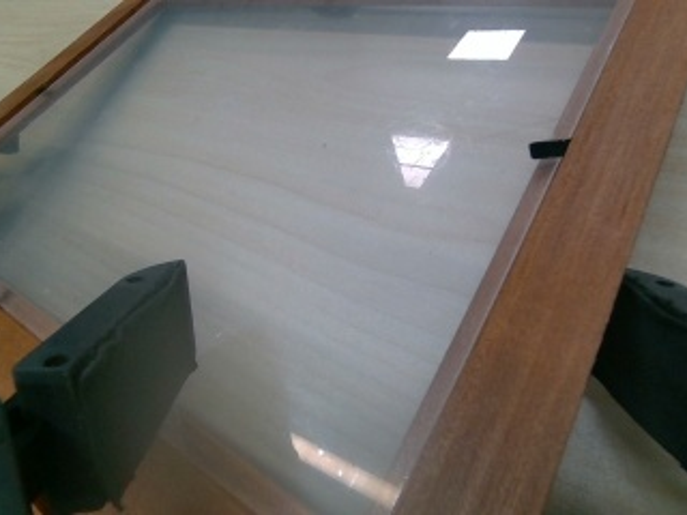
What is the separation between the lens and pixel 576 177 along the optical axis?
83 mm

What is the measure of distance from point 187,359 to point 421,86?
0.394 feet

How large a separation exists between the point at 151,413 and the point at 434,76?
0.138 meters

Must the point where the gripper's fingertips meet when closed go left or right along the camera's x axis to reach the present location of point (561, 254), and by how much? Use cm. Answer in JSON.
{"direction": "right", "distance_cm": 2.6}

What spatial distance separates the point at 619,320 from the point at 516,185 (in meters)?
0.062

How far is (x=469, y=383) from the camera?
0.073 m

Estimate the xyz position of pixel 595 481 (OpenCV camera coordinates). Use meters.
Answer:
(0.053, 0.048, 0.097)

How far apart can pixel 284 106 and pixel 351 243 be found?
0.073 meters

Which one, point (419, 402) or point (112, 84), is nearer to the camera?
point (419, 402)

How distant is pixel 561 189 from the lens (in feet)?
0.273

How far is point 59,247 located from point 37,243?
16mm

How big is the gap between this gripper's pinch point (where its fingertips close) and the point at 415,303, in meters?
0.021

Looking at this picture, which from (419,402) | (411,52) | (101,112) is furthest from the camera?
(101,112)

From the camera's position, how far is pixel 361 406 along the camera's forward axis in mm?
123

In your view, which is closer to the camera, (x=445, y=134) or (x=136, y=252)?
(x=445, y=134)

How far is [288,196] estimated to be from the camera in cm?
16.5

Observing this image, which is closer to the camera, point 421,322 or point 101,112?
point 421,322

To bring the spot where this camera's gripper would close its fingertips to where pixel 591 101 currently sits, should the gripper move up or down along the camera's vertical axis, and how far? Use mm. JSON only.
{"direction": "up", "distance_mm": 37}

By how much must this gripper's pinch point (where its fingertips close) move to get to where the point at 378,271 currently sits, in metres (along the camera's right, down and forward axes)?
(0.000, -0.002, 0.026)

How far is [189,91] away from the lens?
21.7 cm

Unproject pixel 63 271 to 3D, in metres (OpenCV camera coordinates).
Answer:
(-0.117, 0.006, 0.196)

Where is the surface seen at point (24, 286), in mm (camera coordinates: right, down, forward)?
(-137, 12, 201)

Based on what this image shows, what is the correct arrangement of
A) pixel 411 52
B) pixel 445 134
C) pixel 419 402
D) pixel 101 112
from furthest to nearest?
pixel 101 112
pixel 411 52
pixel 445 134
pixel 419 402

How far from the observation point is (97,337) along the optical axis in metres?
0.066

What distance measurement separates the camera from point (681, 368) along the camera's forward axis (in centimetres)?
6.8

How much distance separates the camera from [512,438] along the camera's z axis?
67 mm

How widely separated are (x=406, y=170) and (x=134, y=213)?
11.7 centimetres
